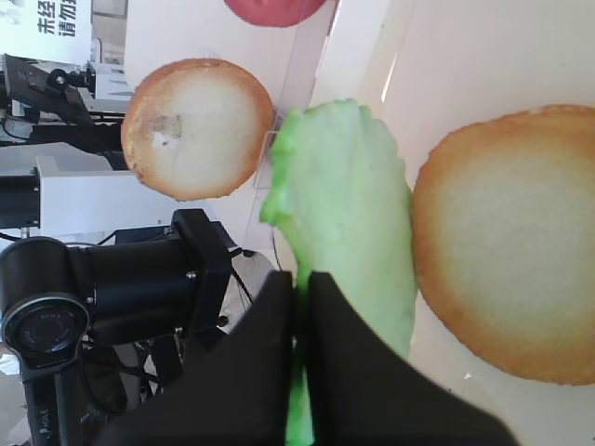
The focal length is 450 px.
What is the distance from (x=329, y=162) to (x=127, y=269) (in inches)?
12.91

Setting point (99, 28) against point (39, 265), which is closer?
point (39, 265)

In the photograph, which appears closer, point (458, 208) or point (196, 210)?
point (458, 208)

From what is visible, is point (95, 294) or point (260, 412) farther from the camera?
point (95, 294)

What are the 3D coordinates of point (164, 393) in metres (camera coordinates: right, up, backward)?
(-0.019, -0.026, -0.064)

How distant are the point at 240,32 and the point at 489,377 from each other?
0.943 feet

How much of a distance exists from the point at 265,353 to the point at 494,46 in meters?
0.15

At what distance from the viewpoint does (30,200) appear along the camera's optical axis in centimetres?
84.9

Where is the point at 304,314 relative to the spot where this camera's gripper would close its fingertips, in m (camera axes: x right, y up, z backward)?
(0.002, -0.001, 0.011)

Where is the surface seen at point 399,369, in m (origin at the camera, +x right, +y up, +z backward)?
(0.016, -0.026, -0.073)

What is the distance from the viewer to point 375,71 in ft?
0.76

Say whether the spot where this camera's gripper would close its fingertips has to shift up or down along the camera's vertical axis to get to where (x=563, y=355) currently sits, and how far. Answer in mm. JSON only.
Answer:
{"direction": "down", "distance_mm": 23}

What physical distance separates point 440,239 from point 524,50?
0.08 m

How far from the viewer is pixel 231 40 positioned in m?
0.36

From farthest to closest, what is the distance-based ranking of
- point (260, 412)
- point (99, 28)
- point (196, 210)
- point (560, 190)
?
point (99, 28), point (196, 210), point (560, 190), point (260, 412)

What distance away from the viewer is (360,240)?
151 millimetres

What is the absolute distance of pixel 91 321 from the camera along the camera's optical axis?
39.5 cm

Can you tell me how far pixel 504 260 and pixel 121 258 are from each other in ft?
1.15

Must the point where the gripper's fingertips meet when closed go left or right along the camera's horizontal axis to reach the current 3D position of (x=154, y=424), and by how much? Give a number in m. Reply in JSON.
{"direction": "left", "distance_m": 0.017}

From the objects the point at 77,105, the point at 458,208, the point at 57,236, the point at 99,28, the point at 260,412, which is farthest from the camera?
the point at 99,28

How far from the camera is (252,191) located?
351 millimetres

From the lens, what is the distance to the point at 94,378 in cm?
46.0

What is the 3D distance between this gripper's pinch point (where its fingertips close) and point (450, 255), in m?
0.09

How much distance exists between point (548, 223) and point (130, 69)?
59.6 centimetres

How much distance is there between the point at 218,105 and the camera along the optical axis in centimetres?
27.8

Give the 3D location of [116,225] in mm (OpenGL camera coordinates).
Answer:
(-386, -36, -961)

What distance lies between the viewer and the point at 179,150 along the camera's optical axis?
28.0cm
